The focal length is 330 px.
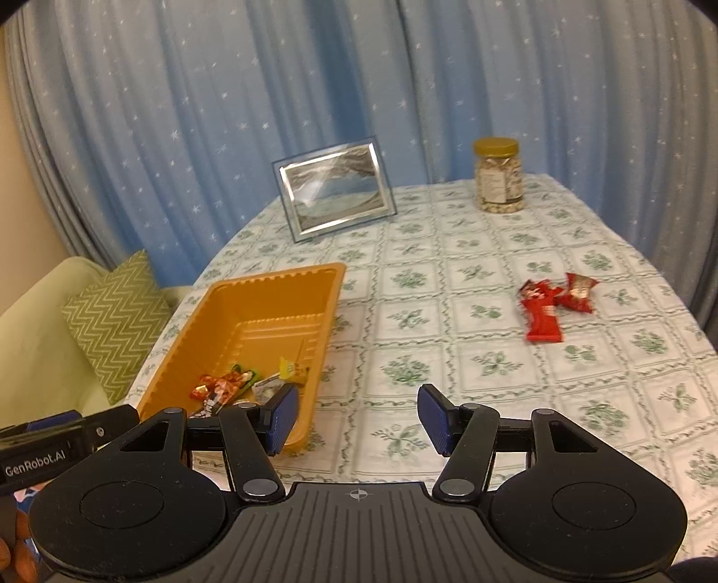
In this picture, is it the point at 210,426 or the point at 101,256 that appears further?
the point at 101,256

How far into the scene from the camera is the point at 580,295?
34.8cm

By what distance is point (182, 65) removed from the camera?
2.244 feet

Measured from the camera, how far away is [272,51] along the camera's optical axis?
0.676 m

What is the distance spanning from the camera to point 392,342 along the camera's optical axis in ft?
1.320

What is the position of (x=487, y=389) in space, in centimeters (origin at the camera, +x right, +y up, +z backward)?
(13.0, -7.9, -31.6)

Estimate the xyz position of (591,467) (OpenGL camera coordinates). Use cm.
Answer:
(5.1, -3.4, -5.5)

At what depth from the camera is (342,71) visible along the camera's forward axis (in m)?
0.740

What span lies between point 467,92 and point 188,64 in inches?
31.26

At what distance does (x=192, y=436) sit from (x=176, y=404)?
1.078 feet

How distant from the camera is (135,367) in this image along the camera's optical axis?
0.904 m

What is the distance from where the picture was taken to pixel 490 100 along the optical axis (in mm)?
698

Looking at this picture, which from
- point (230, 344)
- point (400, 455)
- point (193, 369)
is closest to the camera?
point (400, 455)

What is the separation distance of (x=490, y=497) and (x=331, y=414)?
29.7 cm

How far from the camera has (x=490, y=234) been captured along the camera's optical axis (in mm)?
546

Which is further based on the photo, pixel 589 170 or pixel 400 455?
pixel 589 170

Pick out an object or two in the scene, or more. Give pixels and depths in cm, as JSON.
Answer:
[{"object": "red wrappers", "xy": [549, 306], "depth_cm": 34.6}, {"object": "lidded jar", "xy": [498, 175], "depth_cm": 56.2}]

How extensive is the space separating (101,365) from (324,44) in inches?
46.62
